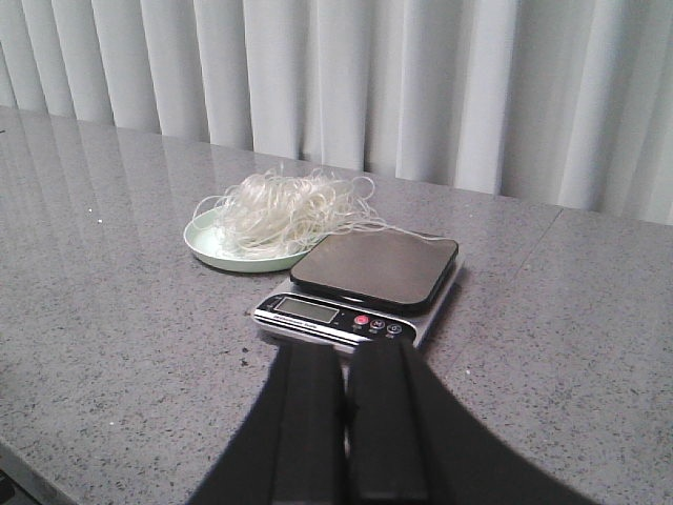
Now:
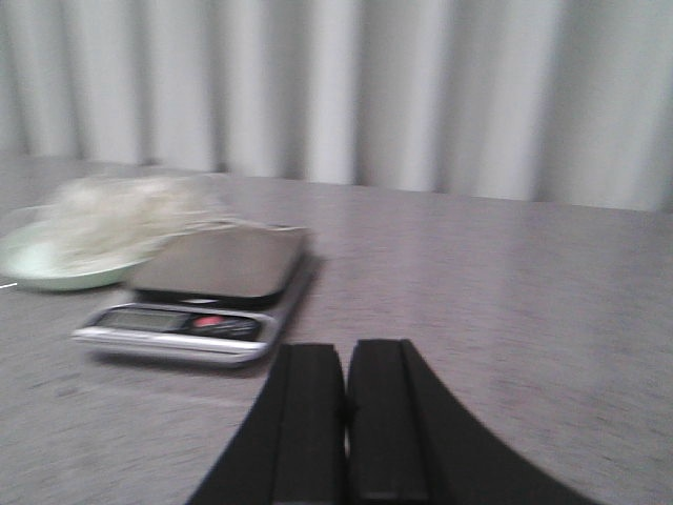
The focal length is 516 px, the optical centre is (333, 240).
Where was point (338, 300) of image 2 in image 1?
[482, 314]
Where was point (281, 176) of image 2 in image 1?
[426, 179]
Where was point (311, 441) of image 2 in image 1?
on the gripper
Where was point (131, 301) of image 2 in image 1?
[294, 290]
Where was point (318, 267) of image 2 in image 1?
[462, 279]
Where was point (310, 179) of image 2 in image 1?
[455, 185]
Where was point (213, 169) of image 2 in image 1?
[361, 168]
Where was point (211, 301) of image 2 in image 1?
[365, 301]
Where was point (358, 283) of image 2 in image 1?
[502, 300]
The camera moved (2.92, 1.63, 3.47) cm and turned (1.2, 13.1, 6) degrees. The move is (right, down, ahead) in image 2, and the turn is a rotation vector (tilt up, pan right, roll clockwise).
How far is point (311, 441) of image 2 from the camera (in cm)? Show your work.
Same point in image 1: it moves with the camera, so can't triangulate
Depth by eye: about 7.9 cm
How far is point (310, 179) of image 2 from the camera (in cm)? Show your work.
Same point in image 1: (455, 185)
Lens distortion: small
Without the rotation = (455, 185) rotated by (-1.2, -13.1, -6) degrees = (329, 191)
Disparity in x = 329 - 310 = 19 px
Pixels from centre = 329 - 333 = -4 px
Depth = (focal length * move right - pixels from centre * move ahead) / disparity = (516 * 2.92 - (-4) * 3.47) / 19 = (1506.72 - (-13.88)) / 19 = 1520.6 / 19 = 80.0 cm
